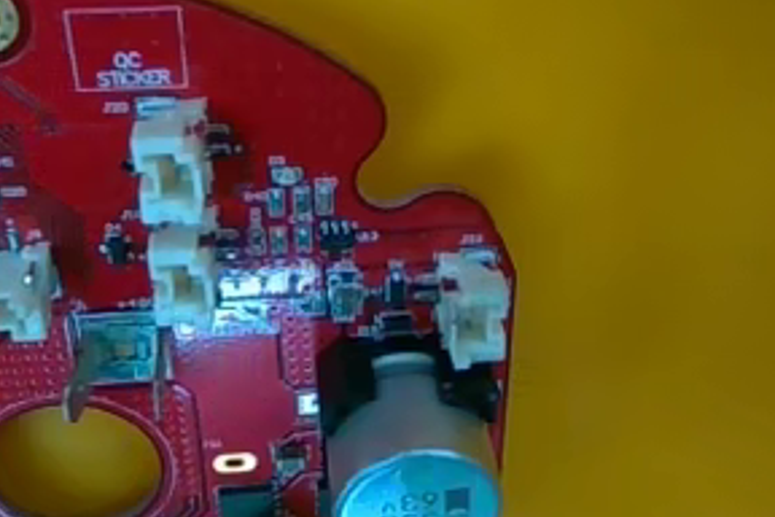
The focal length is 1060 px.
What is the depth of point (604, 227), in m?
0.116
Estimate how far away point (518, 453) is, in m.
0.126
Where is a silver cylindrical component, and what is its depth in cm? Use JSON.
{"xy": [404, 480], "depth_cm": 9.6}
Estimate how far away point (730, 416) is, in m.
0.127
